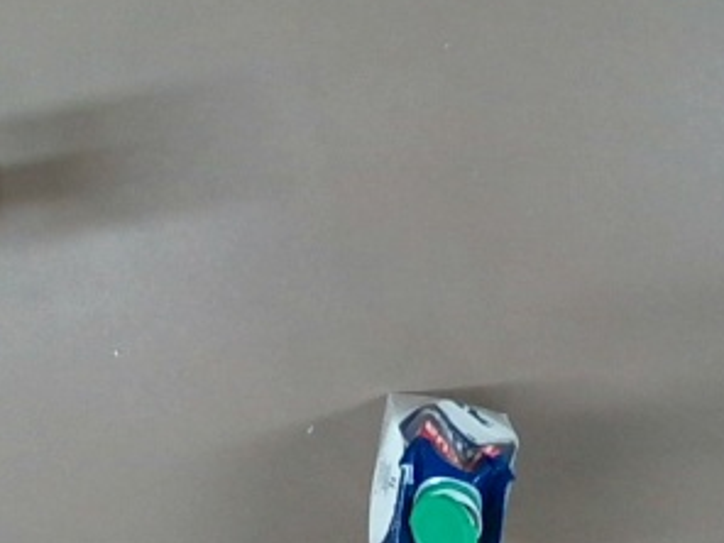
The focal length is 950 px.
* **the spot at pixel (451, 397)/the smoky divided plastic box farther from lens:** Not visible
* **the spot at pixel (69, 490) camera range:** 60 centimeters
* **farther one between the spot at pixel (23, 522) and the milk:** The spot at pixel (23, 522)
* **the spot at pixel (77, 3) distance from viewpoint:** 59 centimeters
